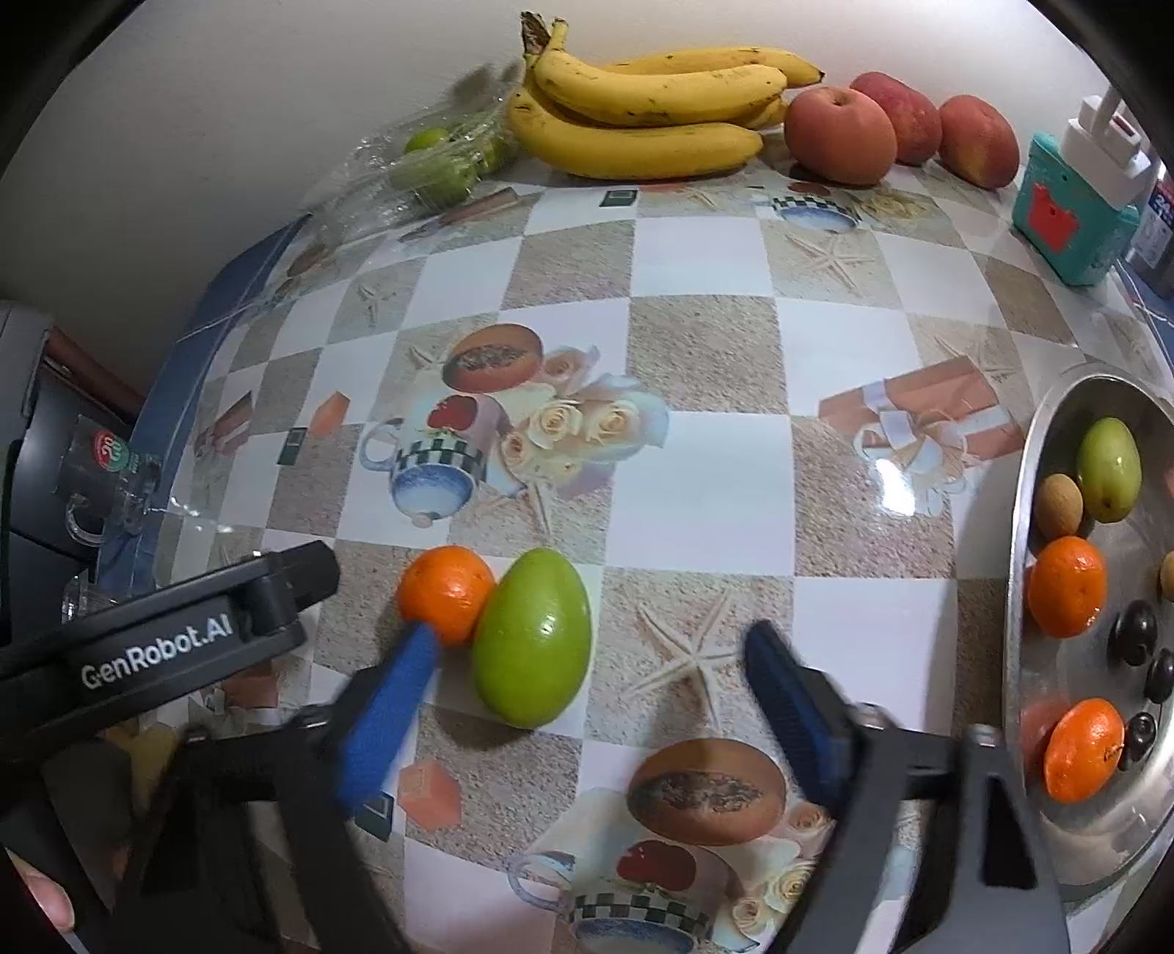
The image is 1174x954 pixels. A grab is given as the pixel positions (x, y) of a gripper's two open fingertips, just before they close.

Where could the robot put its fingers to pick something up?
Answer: [[525, 752], [553, 520]]

